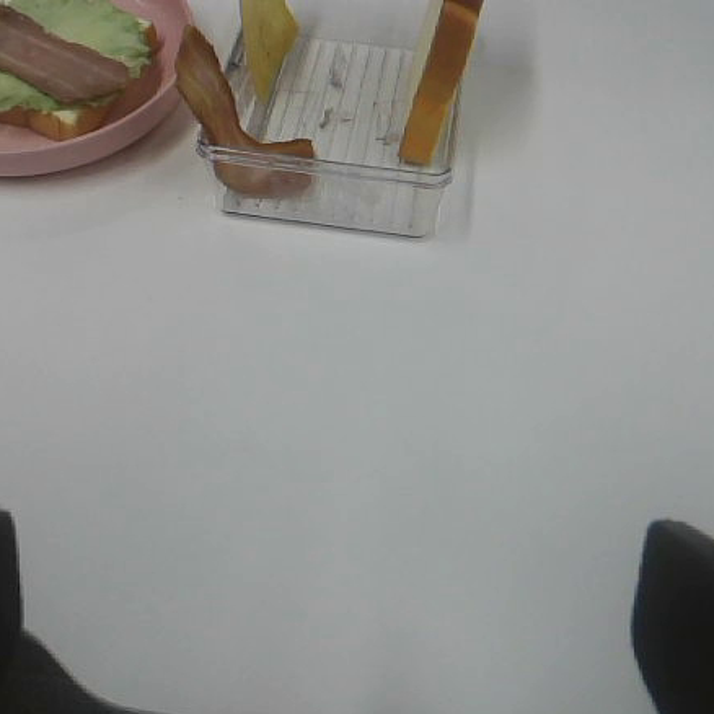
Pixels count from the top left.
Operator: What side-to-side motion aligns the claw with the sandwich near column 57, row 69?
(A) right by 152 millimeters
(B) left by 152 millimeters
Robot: (B) left by 152 millimeters
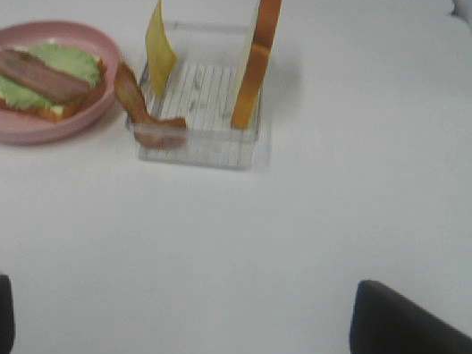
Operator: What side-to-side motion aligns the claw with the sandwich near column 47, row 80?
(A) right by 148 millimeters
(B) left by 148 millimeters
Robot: (B) left by 148 millimeters
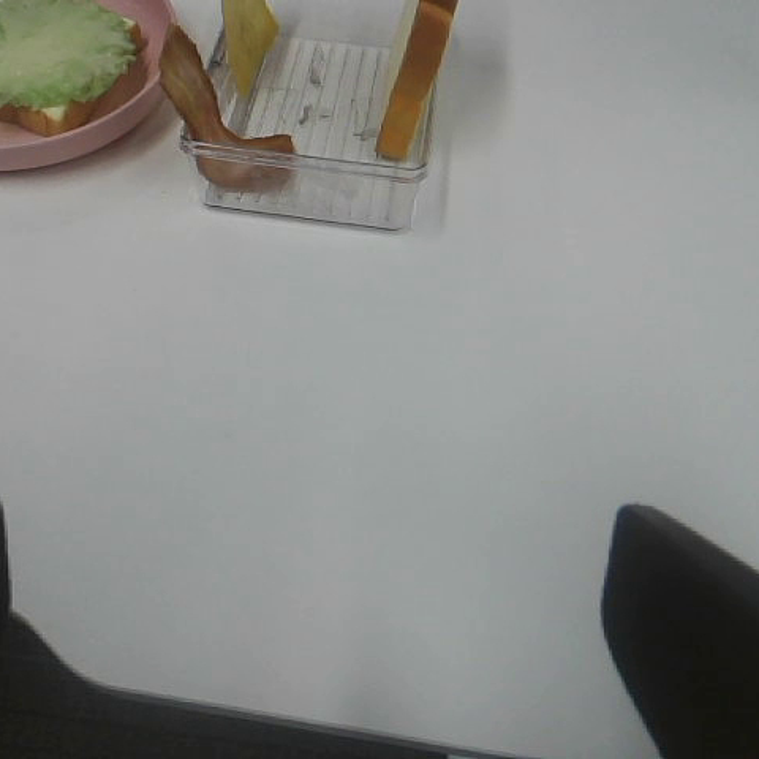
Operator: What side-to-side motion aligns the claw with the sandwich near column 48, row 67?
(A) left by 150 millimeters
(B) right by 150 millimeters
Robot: (A) left by 150 millimeters
